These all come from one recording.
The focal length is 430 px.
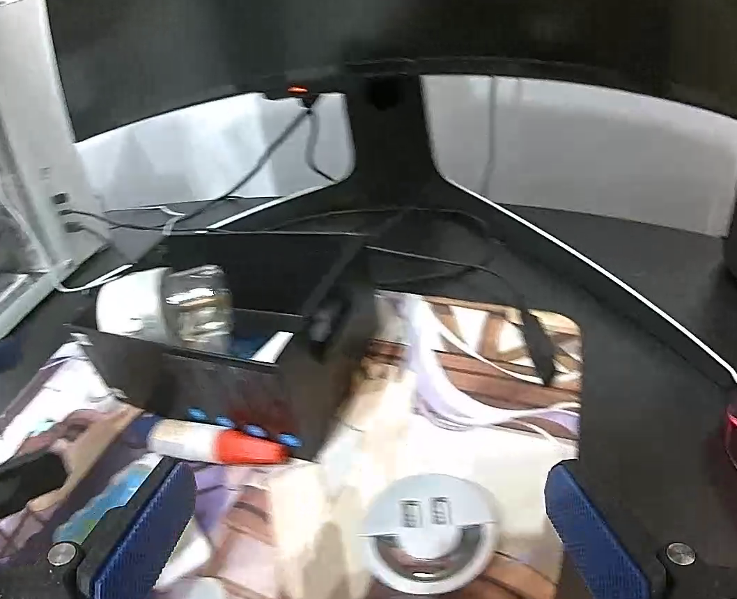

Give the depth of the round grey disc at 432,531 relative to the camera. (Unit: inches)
6.2 inches

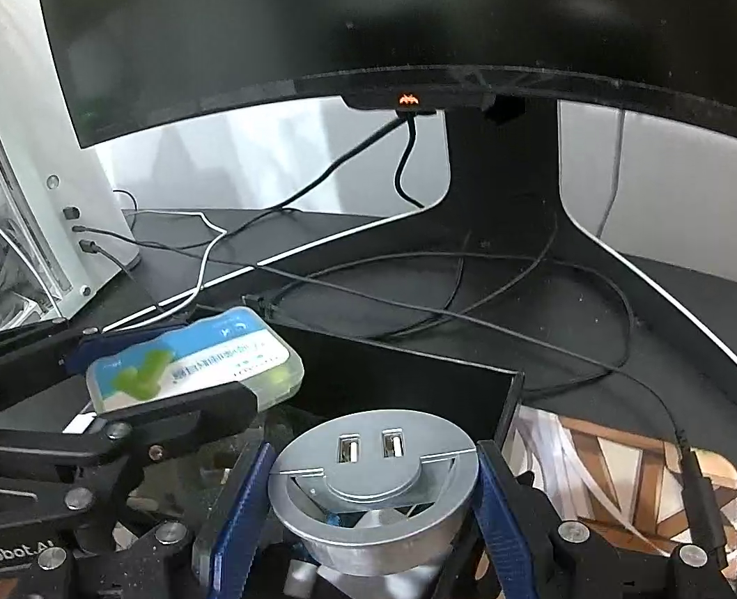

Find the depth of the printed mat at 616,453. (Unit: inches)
7.4 inches

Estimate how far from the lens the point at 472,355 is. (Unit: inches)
10.5 inches

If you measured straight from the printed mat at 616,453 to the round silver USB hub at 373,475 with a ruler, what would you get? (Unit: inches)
6.2 inches

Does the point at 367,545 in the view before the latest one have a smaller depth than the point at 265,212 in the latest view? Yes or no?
Yes

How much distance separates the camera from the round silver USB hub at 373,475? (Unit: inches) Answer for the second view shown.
4.1 inches

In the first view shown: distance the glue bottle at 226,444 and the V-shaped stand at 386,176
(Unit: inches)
13.1 inches

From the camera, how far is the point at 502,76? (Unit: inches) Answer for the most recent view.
5.5 inches

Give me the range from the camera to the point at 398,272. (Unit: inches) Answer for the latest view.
13.8 inches

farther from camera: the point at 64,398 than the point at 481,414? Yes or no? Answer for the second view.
Yes

